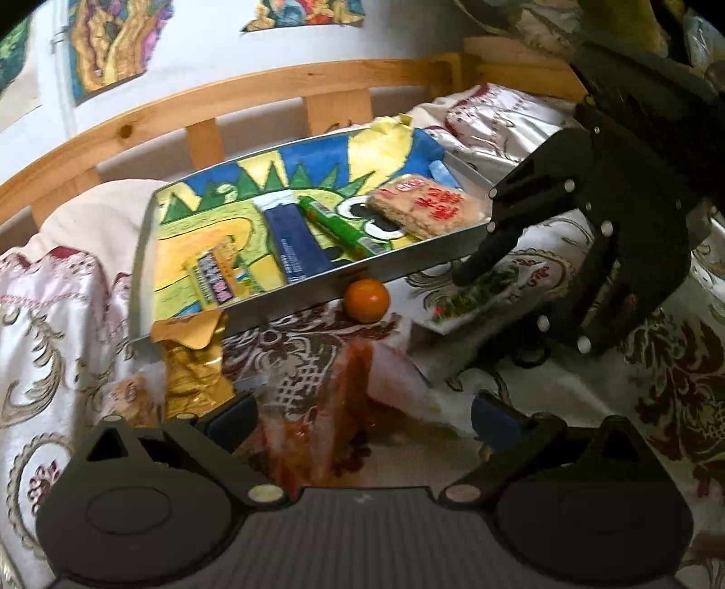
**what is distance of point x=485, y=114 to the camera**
~14.9 inches

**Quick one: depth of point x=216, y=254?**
~11.5 inches

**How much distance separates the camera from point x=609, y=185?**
~5.5 inches

